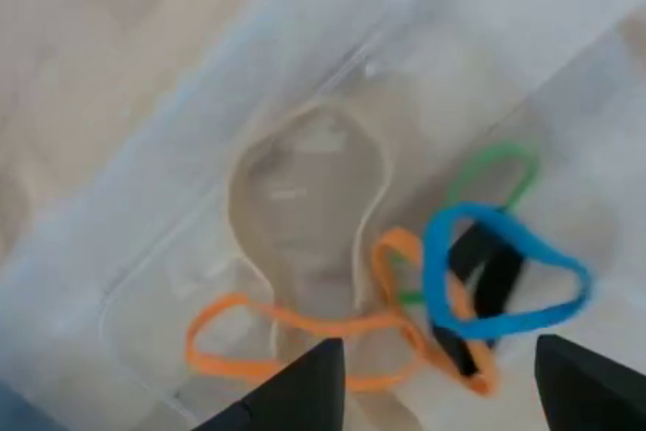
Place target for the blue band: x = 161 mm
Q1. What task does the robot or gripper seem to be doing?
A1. It seems to be reaching in to pick up or sort stretchy bands.

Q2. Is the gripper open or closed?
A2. The gripper is open, with a wide gap between its two black fingers.

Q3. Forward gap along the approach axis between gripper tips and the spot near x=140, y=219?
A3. About 6.2 cm

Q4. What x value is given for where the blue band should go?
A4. The given x value is 161 mm.

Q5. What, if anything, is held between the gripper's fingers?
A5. Nothing appears to be gripped between the fingers.

